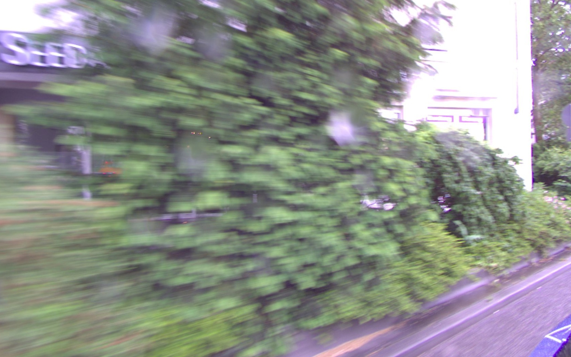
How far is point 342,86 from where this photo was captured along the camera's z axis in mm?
2668

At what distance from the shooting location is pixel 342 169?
2.92 metres

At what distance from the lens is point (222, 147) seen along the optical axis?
223 centimetres

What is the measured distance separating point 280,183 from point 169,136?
0.83 meters

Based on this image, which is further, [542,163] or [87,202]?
[542,163]

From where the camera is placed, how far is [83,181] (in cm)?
231

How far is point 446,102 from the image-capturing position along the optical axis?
400 inches

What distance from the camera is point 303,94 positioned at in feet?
8.16

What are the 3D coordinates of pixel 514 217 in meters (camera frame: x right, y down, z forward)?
(3.67, 0.59, 5.48)

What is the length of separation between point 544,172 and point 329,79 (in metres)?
15.2

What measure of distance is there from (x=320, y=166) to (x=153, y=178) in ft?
4.05

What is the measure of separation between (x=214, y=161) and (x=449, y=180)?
3785 mm

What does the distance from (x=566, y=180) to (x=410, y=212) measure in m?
9.99

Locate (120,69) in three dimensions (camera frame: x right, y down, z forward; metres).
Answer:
(-1.14, -0.72, 2.33)

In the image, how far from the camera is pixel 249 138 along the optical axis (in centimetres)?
239

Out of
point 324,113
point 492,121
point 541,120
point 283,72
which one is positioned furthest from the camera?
point 541,120

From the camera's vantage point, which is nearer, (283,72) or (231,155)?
(231,155)

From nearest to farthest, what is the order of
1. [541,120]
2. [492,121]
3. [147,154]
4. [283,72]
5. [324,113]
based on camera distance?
[147,154], [283,72], [324,113], [492,121], [541,120]

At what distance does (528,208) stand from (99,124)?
6.86m

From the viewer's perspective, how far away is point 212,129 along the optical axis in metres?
2.31

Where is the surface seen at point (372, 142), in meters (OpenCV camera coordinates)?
(0.77, -0.31, 3.02)

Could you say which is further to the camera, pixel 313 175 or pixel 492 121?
pixel 492 121

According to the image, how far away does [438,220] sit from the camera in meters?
5.58
